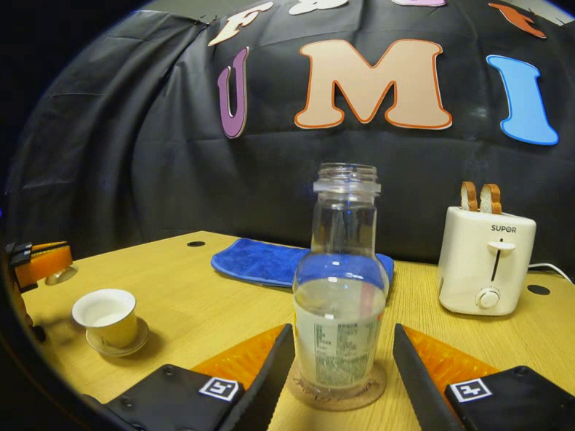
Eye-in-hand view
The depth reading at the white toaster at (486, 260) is 8 inches.
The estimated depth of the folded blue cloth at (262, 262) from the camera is 17 inches.
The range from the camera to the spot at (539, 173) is 11 inches.
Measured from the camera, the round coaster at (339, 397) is 5 inches away.
